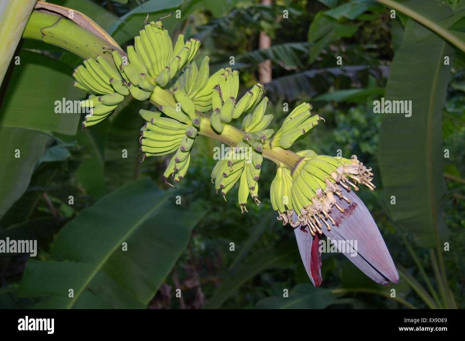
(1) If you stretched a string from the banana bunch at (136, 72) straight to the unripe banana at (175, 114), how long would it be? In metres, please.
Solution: They're about 0.115 m apart.
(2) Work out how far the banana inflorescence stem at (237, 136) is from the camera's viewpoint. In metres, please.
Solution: Roughly 0.934 m.
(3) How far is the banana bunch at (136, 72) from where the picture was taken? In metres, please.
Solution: Depth: 0.947 m.
